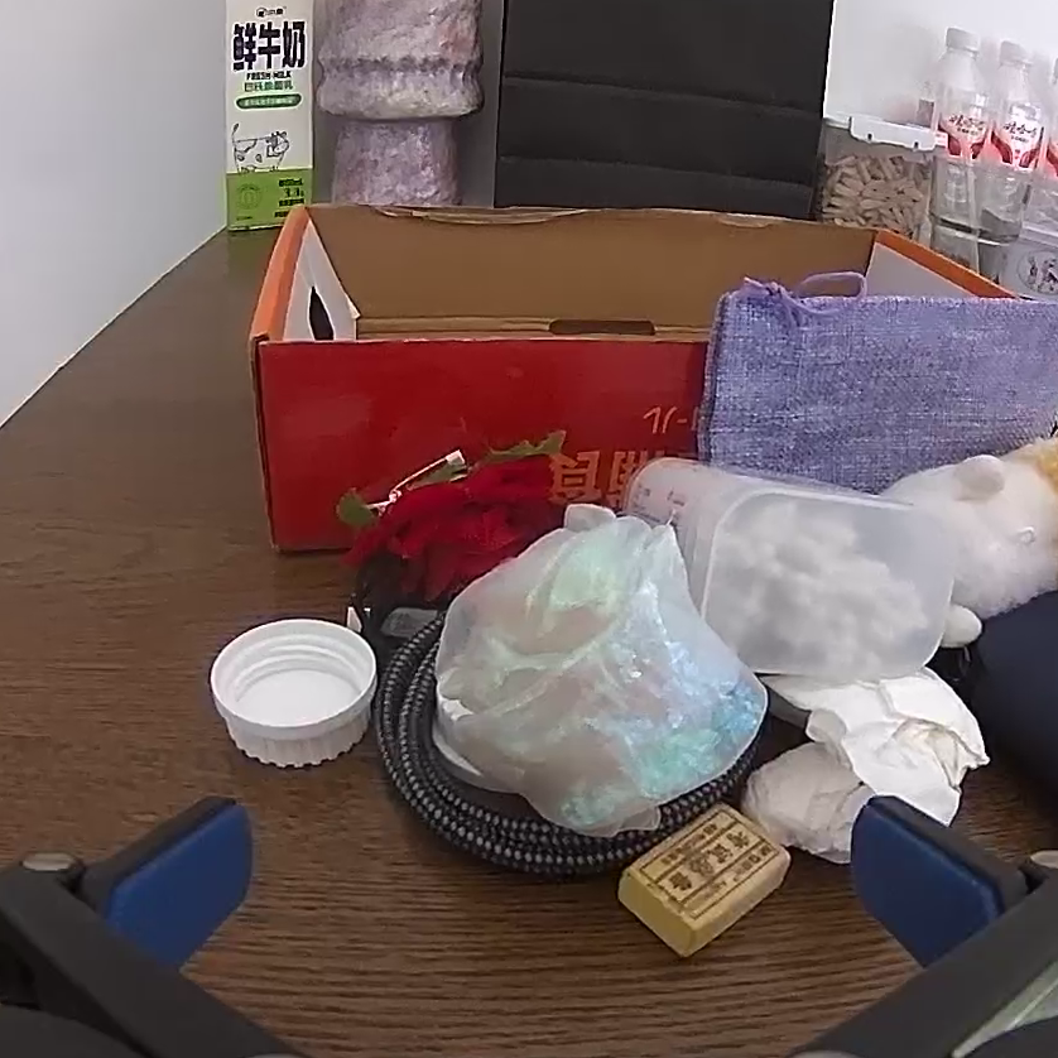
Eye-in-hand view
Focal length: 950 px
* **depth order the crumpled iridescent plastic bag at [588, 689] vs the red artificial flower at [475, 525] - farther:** red artificial flower
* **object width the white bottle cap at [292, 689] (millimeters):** 40
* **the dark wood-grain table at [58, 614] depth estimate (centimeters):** 26
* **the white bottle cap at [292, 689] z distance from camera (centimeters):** 22
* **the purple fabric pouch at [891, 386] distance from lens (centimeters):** 28
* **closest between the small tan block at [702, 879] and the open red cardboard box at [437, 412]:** small tan block
